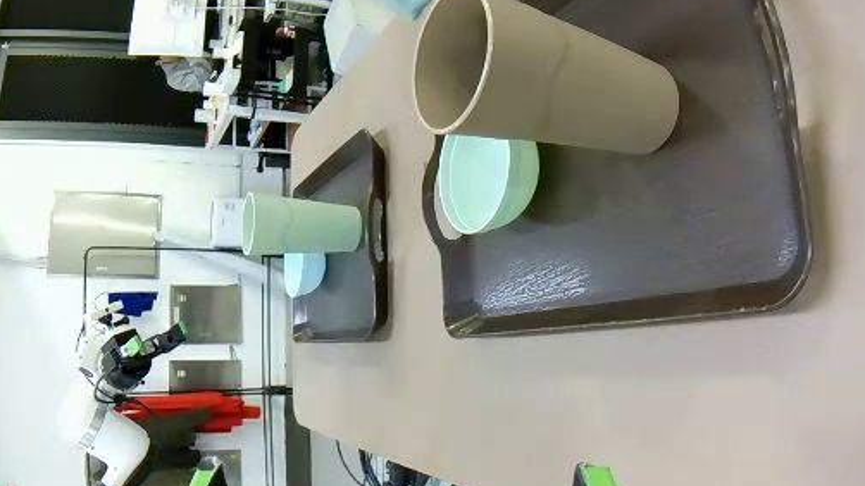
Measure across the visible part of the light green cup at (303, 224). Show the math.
Real size ≈ 7.0 cm
Opposite edges: (303, 200), (303, 252)
Apparent size = 252 - 200 = 52 px
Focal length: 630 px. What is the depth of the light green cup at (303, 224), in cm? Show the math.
Distance = focal length * real size / apparent size = 630 * 7.0 / 52 = 84.8 cm
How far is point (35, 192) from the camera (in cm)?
344.4
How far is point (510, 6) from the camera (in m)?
0.301
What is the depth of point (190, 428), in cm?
392.3
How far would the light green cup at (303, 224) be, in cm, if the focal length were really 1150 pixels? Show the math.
Distance = focal length * real size / apparent size = 1150 * 7.0 / 52 = 154.8 cm
